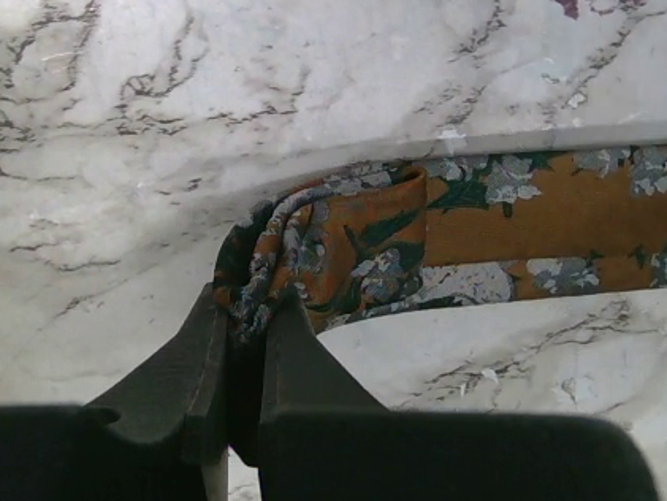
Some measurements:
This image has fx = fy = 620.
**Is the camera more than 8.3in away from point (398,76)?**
No

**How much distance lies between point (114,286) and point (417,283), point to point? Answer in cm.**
The distance is about 8.5cm.

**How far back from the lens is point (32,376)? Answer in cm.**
Point (32,376) sits about 18.1cm away.

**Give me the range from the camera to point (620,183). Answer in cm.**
Roughly 17.5cm from the viewpoint.

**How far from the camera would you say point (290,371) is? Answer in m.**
Roughly 0.092m.

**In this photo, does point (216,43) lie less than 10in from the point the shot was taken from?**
Yes

